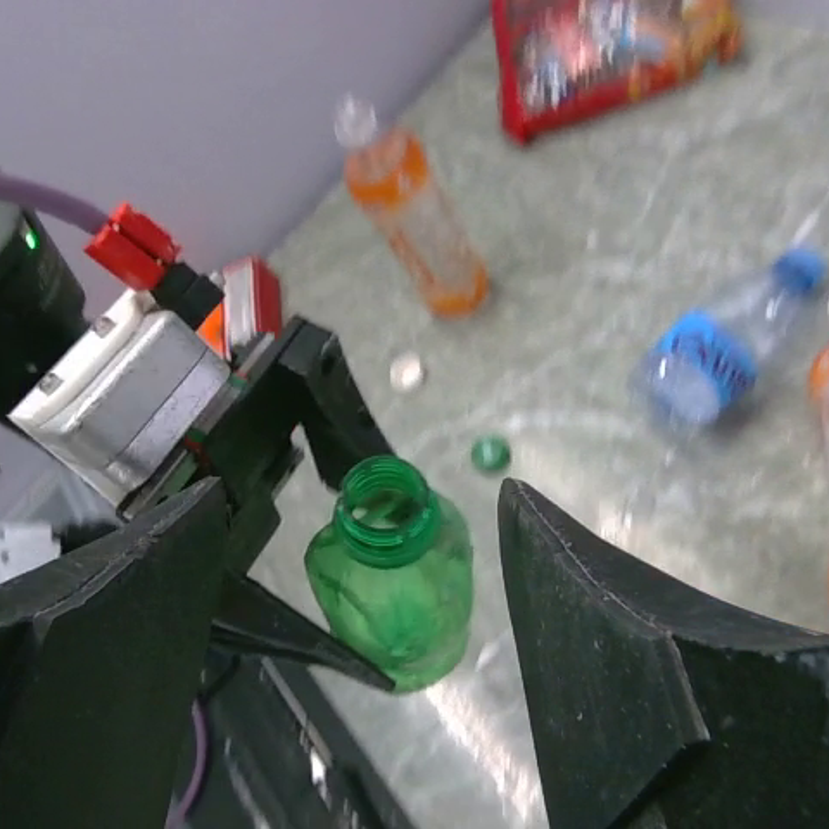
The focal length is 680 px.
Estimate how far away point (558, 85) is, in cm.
64.5
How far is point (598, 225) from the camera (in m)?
0.600
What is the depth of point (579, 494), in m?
0.506
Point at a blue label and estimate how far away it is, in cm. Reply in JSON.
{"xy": [695, 337], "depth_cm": 44.3}
